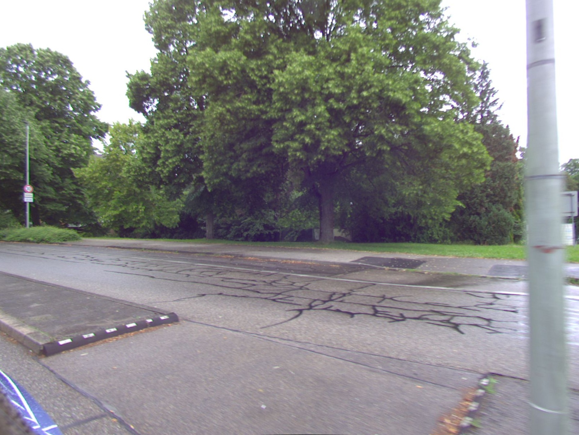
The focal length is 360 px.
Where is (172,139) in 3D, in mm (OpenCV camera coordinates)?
(-6254, -4080, 19686)

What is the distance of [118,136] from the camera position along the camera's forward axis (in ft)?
110

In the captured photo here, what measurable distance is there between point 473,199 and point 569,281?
15.4m

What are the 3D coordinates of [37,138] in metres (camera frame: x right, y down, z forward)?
(-21.56, -6.58, 32.01)

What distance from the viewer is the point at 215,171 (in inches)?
669

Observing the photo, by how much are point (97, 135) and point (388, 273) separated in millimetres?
40579

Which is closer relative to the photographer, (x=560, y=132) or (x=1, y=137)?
(x=560, y=132)

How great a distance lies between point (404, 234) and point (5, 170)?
108ft

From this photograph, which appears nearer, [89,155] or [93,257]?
[93,257]

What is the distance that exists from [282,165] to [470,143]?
1193 cm

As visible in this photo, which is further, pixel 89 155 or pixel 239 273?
pixel 89 155

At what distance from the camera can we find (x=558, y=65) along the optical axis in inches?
68.4

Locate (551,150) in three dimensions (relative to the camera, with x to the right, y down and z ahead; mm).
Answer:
(1308, -325, 1737)

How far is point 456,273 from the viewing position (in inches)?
421

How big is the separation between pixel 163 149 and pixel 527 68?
20.5 m

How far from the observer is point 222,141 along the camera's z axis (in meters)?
17.3

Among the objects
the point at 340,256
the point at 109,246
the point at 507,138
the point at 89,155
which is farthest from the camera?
the point at 89,155

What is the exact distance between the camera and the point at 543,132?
176cm

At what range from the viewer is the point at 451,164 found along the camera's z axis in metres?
14.3

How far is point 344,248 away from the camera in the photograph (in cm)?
1681

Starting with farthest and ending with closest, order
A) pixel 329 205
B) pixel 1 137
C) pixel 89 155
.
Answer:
pixel 89 155, pixel 1 137, pixel 329 205

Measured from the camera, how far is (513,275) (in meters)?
10.2

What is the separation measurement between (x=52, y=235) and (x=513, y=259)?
28.6 meters
